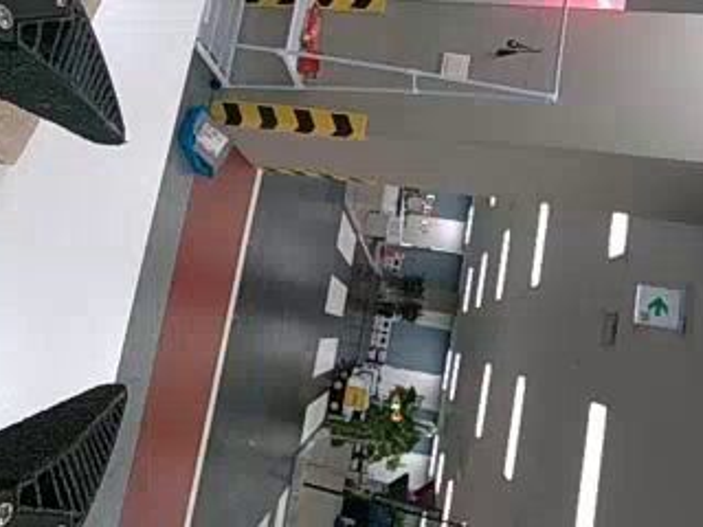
Question: From the camera, how far is point (258, 128), in feet? Round it.
Answer: I'd estimate 8 feet.

Question: From the camera, how far is point (319, 376), in feet? Round it.
Answer: I'd estimate 24 feet.

Question: From the camera, how far is point (572, 58), in feet? Round it.
Answer: I'd estimate 7 feet.

Question: From the camera, how far is point (253, 416), in feet? Round it.
Answer: I'd estimate 13 feet.

Question: From the camera, how far is point (157, 438), in feet? Round it.
Answer: I'd estimate 8 feet.

Question: From the camera, how far is point (486, 36), in feet? Round it.
Answer: I'd estimate 7 feet.

Question: Depth of point (499, 341) from the viewer, in feet? Round it.
Answer: I'd say 26 feet.

